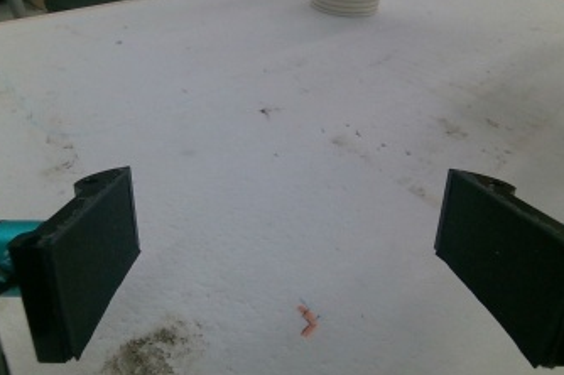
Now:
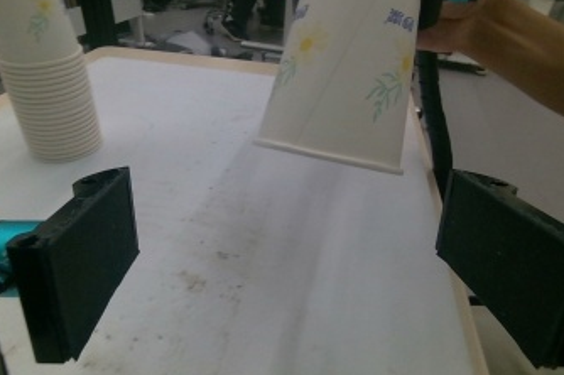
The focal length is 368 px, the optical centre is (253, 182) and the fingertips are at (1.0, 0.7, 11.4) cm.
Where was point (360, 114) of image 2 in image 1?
out of view
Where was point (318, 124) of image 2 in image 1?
out of view
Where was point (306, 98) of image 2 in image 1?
out of view
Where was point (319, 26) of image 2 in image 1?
out of view
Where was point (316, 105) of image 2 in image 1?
out of view
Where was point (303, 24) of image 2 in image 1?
out of view
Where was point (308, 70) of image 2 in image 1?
out of view
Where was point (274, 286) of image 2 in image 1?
[554, 167]
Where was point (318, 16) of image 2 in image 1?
out of view
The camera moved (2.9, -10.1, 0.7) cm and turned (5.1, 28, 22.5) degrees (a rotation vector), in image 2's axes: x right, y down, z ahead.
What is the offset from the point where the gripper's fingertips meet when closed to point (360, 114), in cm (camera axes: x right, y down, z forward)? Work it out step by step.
Same point in image 1: out of view, so can't triangulate
Depth by eye ≈ 15.1 cm
Right of the camera = (x - centre x) × depth / focal length = (360 - 253) × 15.1 / 368 = 4.4 cm
Down from the camera = (y - centre y) × depth / focal length = (114 - 182) × 15.1 / 368 = -2.8 cm
Offset = (right, down, depth) - fingertips = (4.4, -2.8, 15.1) - (1.0, 0.7, 11.4) = (3.4, -3.5, 3.7) cm
Would the fingertips close on that exact spot? no
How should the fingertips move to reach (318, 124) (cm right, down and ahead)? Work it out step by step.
Same point in image 1: out of view, so can't triangulate
Depth by eye ≈ 15.3 cm
Right of the camera = (x - centre x) × depth / focal length = (318 - 253) × 15.3 / 368 = 2.7 cm
Down from the camera = (y - centre y) × depth / focal length = (124 - 182) × 15.3 / 368 = -2.4 cm
Offset = (right, down, depth) - fingertips = (2.7, -2.4, 15.3) - (1.0, 0.7, 11.4) = (1.7, -3.1, 3.9) cm
Would the fingertips close on that exact spot? no
